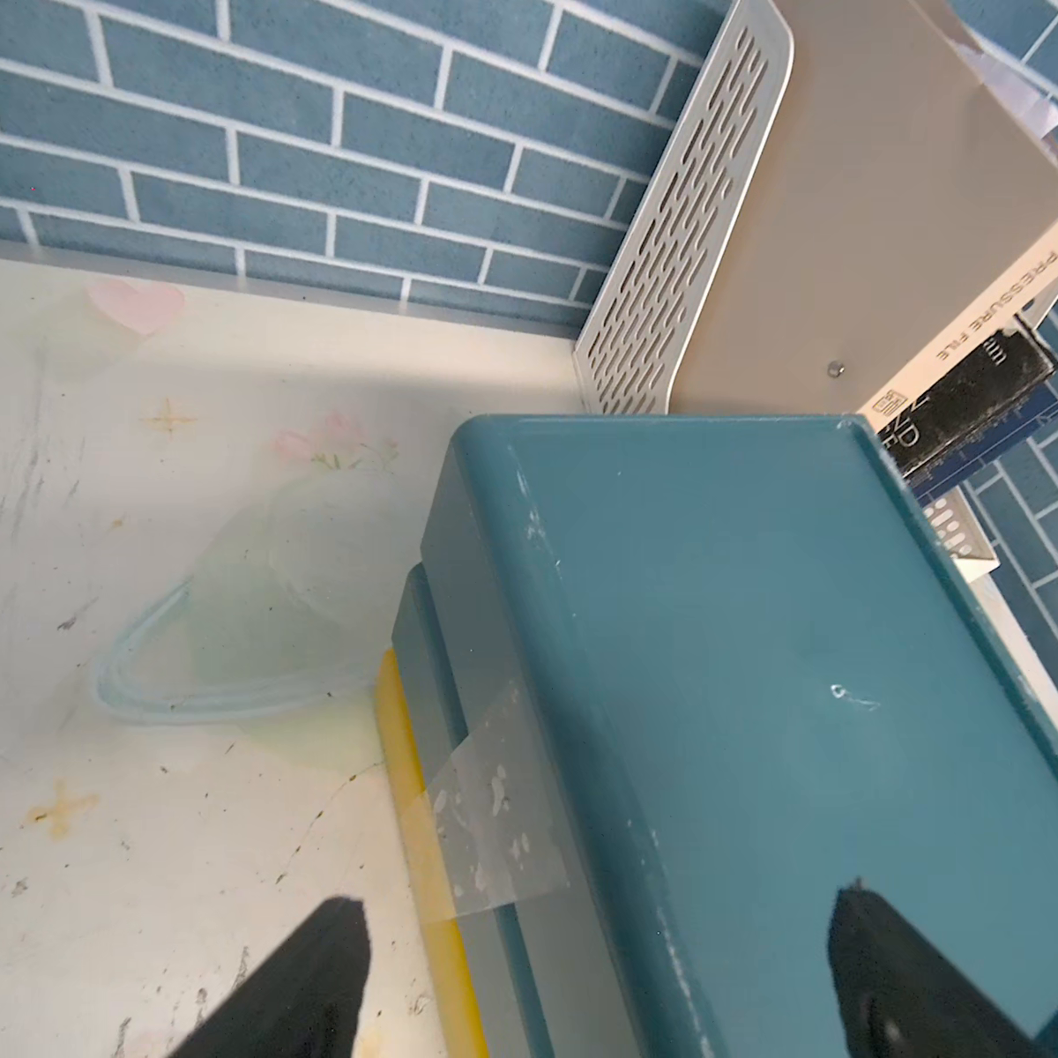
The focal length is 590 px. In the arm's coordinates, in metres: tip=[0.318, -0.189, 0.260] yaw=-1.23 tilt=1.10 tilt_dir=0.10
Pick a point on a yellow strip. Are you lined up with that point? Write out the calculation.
Yellow strip: pixel (450, 972)
Where the gripper would land if it went straight down: (378, 951)
Gap right in the image ~ 0.026 m
Gap up in the image ~ -0.008 m
Image right, in the arm's axes = (cos(yaw), sin(yaw)) = (cos(-1.23), sin(-1.23)) = (0.334, -0.942)
Image up, in the arm's axes = (-sin(yaw), cos(yaw)) = (0.942, 0.334)
Move = gap right * image right + gap up * image up = 0.026 * (0.334, -0.942) + (-0.008) * (0.942, 0.334) = (0.001, -0.027) m
New position = tip + move = (0.318, -0.189) + (0.001, -0.027) = (0.319, -0.216) m
Distance to move = sqrt(0.001**2 + (-0.027)**2) = 0.027 m
Lined up (within 0.02 m)? 0.027 >= 0.02, so no
